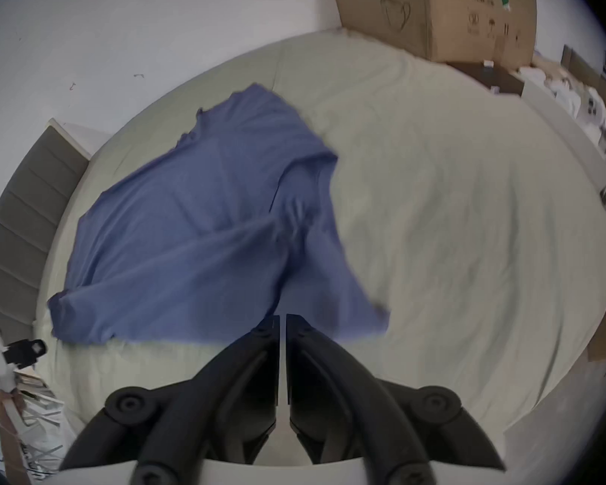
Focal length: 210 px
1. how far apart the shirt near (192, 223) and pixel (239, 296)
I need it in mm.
123 mm
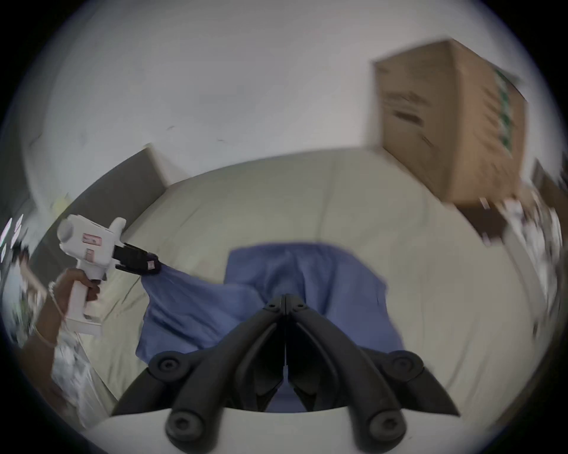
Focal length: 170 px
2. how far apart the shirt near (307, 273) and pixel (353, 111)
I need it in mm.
872 mm
